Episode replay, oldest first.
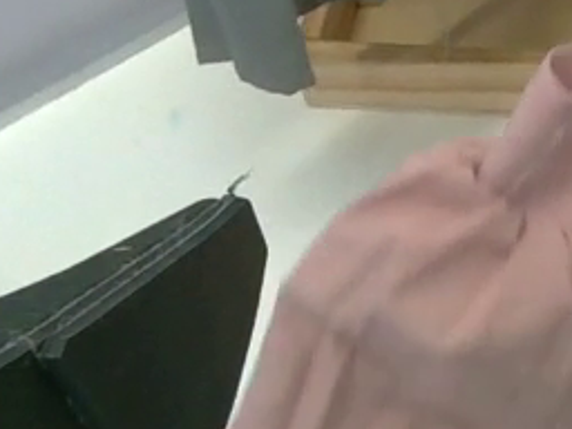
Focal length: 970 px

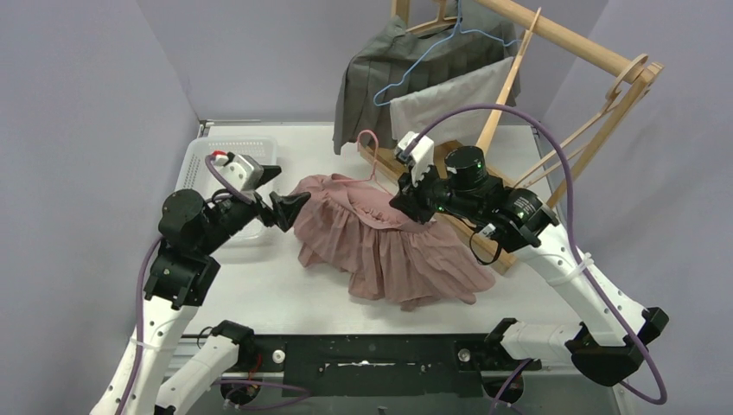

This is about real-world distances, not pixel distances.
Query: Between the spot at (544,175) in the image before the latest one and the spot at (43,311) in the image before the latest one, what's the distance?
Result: 172 millimetres.
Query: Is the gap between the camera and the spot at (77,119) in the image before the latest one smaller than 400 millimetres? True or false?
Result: False.
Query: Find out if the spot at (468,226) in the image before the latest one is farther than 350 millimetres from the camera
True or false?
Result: False.
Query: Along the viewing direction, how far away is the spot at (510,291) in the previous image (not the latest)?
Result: 248 millimetres.
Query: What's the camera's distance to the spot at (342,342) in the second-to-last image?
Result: 267 millimetres.
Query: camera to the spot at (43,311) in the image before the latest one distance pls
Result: 105 millimetres.
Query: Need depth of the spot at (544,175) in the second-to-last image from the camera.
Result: 250 millimetres.
